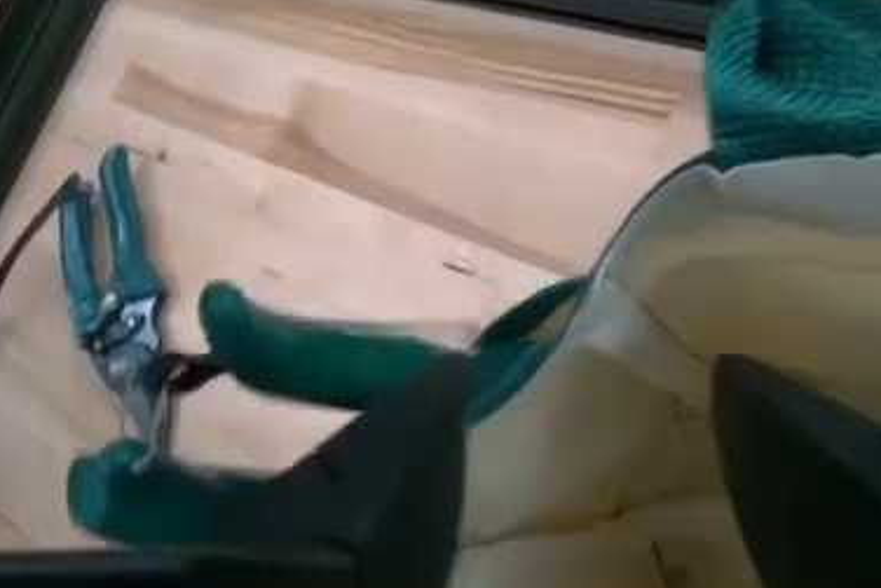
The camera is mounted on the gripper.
Swiping the teal handle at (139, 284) away from the gripper: right or left, from the camera's view?
(A) left
(B) right

(A) left

Say the teal handle is blown rightward. Does it drift toward the edge or the middle of the image?
(A) the edge
(B) the middle

(B) the middle

